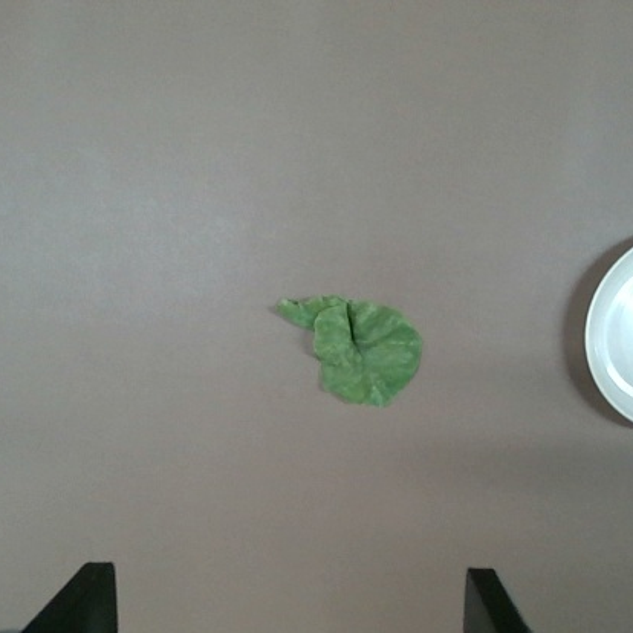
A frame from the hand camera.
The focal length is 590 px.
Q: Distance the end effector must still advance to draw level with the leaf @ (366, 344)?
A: 420 millimeters from the fingertips.
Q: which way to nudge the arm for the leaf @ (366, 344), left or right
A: Right, as far as I can tell.
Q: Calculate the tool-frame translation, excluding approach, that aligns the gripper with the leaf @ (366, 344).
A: Shift 46 millimeters right and 54 millimeters up.
